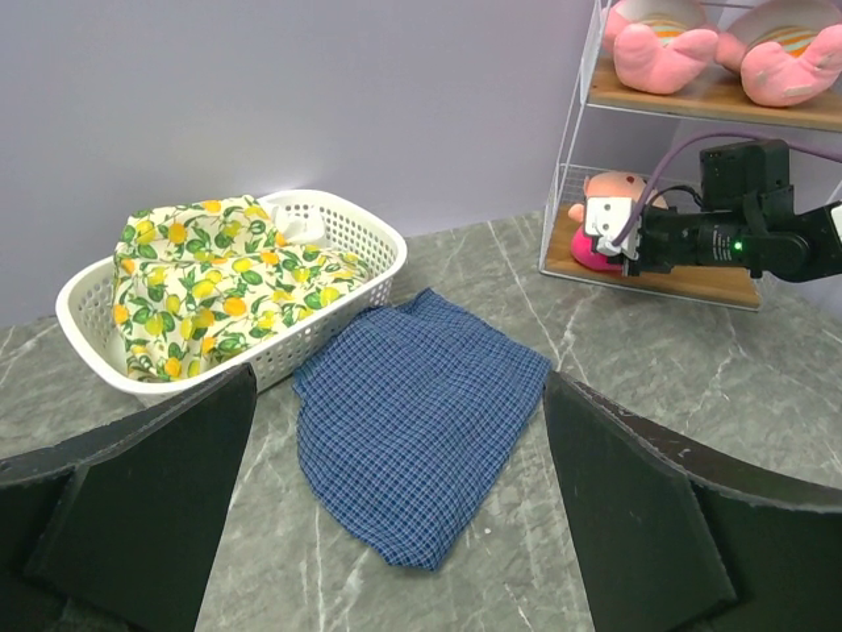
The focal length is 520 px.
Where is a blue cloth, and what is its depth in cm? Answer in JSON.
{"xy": [419, 398], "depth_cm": 50.2}
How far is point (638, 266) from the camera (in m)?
0.564
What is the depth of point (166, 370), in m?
0.529
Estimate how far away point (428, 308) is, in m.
0.643
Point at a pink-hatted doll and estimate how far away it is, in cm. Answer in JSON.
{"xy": [782, 46], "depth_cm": 53.3}
